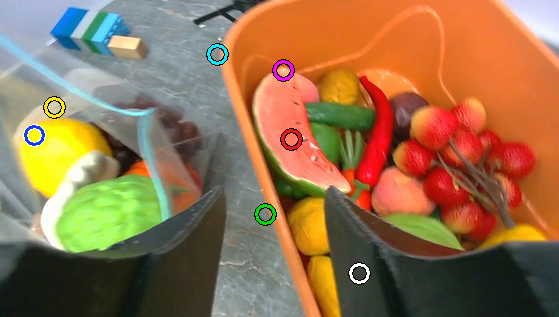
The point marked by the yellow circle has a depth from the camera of 24.9 cm.
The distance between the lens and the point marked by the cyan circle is 47.8 cm.
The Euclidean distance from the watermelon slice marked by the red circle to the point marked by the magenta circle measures 8.0 cm.
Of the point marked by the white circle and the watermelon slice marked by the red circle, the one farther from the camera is the watermelon slice marked by the red circle.
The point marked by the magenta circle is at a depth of 31.1 cm.
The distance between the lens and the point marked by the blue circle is 23.0 cm.
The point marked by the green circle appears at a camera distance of 36.6 cm.
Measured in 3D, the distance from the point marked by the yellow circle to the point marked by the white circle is 28.7 cm.
